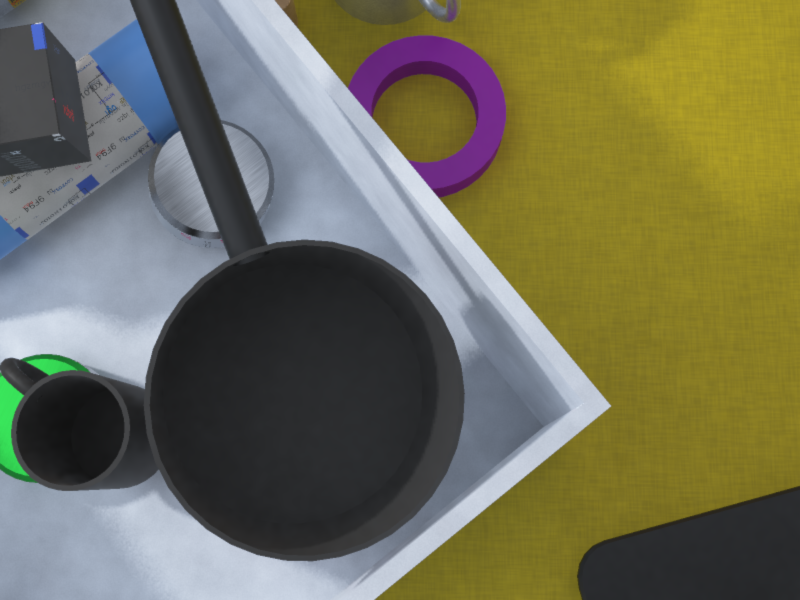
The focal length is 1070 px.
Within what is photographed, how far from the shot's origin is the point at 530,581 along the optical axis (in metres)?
0.720

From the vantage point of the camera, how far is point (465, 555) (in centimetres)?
72.3

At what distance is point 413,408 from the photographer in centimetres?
67.0

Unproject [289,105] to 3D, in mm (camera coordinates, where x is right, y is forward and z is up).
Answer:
(-78, 753, 136)

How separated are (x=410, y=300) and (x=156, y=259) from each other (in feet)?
0.771

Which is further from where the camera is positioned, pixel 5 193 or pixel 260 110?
pixel 260 110

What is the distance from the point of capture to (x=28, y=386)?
623 millimetres

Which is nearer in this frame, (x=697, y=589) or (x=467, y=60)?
(x=697, y=589)

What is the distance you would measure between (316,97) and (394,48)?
0.142 metres

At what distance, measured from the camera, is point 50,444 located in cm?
65.7

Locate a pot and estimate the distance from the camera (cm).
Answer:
[291,366], 65.8 cm

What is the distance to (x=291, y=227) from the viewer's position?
30.08 inches

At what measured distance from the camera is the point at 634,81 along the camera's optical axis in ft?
2.585

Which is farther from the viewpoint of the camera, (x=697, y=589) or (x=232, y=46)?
(x=232, y=46)

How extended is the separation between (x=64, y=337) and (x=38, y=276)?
48 millimetres

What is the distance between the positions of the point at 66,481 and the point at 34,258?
7.81 inches

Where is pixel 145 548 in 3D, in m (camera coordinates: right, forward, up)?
(-0.171, 0.721, -0.167)

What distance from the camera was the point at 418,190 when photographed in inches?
23.45
